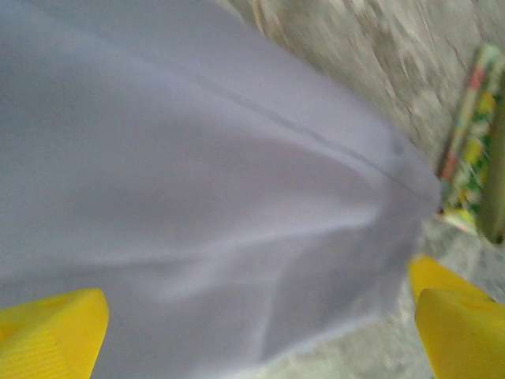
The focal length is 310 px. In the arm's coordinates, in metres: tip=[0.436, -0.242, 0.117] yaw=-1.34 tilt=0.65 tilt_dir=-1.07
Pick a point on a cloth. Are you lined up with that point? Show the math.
Cloth: at (190, 175)
Spot straight below the gripper: (154, 213)
Offset right in the picture: about 0.023 m
Offset up in the picture: about 0.017 m
Picture right, in the arm's axes = (cos(yaw), sin(yaw)) = (cos(-1.34), sin(-1.34)) = (0.229, -0.973)
Picture up, in the arm's axes = (-sin(yaw), cos(yaw)) = (0.973, 0.229)
Move = offset right * picture right + offset up * picture up = 0.023 * (0.229, -0.973) + 0.017 * (0.973, 0.229) = (0.022, -0.018) m
Goal = tip + move = (0.436, -0.242) + (0.022, -0.018) = (0.458, -0.260) m
Length of the move = sqrt(0.022^2 + (-0.018)^2) = 0.028 m
Lined up (within 0.02 m)? 0.028 >= 0.02, so no
